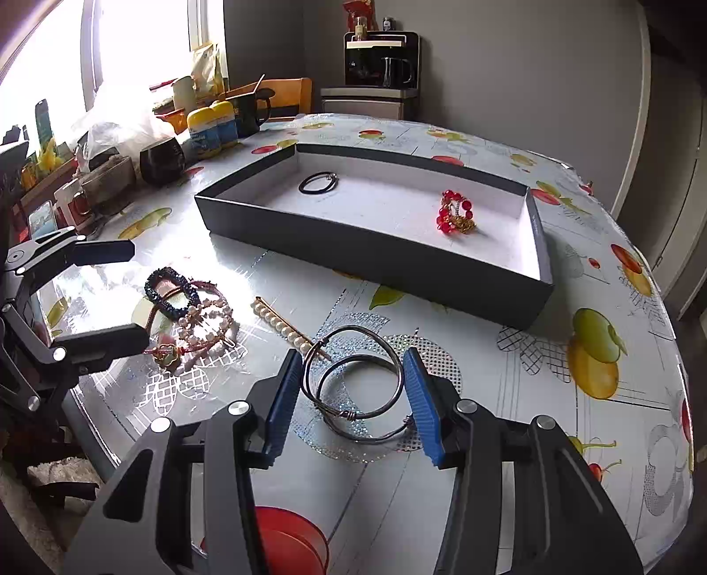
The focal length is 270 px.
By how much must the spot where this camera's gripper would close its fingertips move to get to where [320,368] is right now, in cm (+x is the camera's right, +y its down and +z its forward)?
(-1.7, 0.5, 1.0)

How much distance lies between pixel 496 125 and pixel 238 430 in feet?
5.086

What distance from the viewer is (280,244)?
0.203m

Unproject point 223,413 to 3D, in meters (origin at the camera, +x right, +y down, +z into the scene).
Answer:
(-0.039, 0.038, 0.071)

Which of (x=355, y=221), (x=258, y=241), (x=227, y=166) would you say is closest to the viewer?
(x=258, y=241)

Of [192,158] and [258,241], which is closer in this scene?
[258,241]

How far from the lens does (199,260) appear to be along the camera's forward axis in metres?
0.210

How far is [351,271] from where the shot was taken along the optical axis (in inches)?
7.40

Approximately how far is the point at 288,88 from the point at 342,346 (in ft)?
2.994

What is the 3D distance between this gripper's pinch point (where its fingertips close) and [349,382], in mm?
12

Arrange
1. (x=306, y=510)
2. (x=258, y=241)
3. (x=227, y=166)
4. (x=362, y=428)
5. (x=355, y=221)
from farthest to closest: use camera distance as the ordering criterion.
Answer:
(x=227, y=166)
(x=355, y=221)
(x=258, y=241)
(x=362, y=428)
(x=306, y=510)

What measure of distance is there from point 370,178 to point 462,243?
5.86 inches

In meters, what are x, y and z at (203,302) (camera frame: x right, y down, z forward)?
(-0.101, 0.008, 0.169)

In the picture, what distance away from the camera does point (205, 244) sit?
228mm

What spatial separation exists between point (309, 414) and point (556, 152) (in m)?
1.601

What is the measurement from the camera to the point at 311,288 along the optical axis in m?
0.183

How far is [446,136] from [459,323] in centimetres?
54.2

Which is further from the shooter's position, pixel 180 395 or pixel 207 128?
pixel 207 128

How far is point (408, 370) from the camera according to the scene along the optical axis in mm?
106

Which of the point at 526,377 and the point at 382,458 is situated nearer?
the point at 382,458

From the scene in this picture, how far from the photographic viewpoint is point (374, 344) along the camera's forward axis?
0.150m

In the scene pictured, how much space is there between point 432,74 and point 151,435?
158.5cm

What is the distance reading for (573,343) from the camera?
0.139 m

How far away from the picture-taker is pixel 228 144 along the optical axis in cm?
49.2

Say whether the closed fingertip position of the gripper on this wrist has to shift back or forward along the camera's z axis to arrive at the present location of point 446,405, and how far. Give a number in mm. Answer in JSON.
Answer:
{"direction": "back", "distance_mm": 51}

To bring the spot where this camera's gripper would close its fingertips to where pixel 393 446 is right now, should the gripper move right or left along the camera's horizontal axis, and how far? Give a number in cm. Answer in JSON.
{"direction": "right", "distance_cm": 1.9}

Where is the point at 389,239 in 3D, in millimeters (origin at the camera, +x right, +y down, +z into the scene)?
(22, -29, 154)
